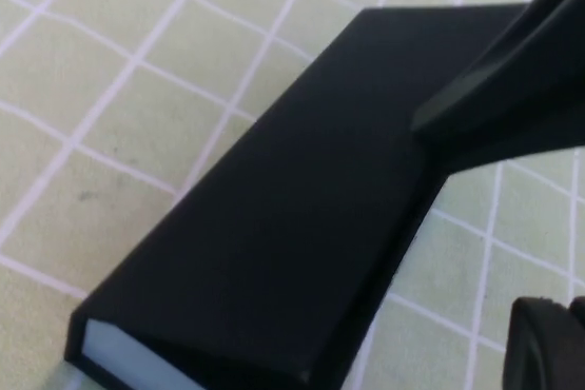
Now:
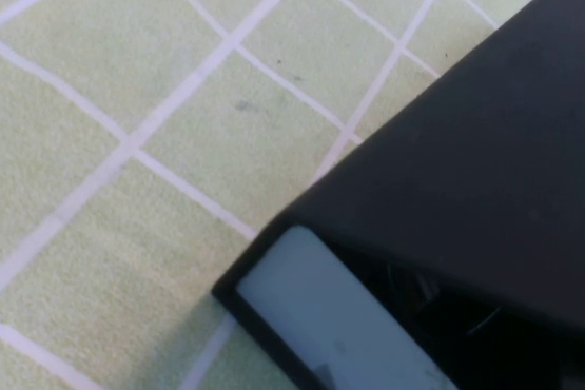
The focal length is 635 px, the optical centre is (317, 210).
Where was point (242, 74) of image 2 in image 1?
[83, 168]
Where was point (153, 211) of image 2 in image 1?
[11, 300]
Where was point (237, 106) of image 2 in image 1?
[79, 198]
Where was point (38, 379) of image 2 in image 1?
out of view
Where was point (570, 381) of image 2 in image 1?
on the gripper
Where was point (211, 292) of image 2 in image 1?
[62, 356]
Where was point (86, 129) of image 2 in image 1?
out of view
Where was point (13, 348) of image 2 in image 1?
out of view
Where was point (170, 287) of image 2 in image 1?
[29, 356]
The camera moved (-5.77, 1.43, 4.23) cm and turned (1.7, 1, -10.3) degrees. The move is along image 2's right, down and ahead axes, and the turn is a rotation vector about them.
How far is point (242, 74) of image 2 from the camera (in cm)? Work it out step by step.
In image 1: (83, 168)
Lens distortion: small
With the camera's turn undone = (83, 168) rotated by (-1.7, -1, 10.3) degrees = (81, 144)
Shift in x = 81 - 242 = -161 px
Pixels from centre = 81 - 317 = -236 px
Depth = (focal length * move right - pixels from centre * move ahead) / shift = (635 * (-5.77) - (-236) * 4.23) / (-161) = (-3663.95 - (-998.28)) / (-161) = -2665.67 / (-161) = 16.6 cm
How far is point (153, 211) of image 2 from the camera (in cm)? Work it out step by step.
In image 1: (11, 300)
Lens distortion: small
With the camera's turn undone = (11, 300) rotated by (-1.7, -1, 10.3) degrees = (-17, 262)
Shift in x = -17 - 153 = -170 px
Pixels from centre = -17 - 317 = -334 px
Depth = (focal length * move right - pixels from centre * move ahead) / shift = (635 * (-5.77) - (-334) * 4.23) / (-170) = (-3663.95 - (-1412.82)) / (-170) = -2251.13 / (-170) = 13.2 cm
